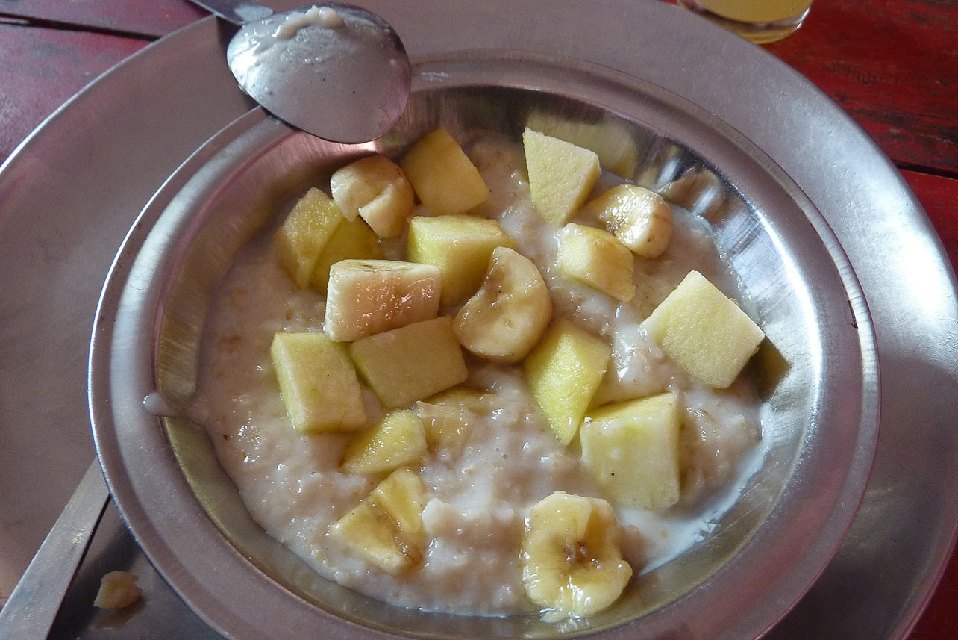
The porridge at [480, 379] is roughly 13.0 cm across.
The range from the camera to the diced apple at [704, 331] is 20.6 cm.
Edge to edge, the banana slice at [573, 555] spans 2.7 cm.
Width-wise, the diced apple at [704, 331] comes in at 2.0 cm.
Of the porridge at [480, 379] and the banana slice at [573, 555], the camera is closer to the banana slice.
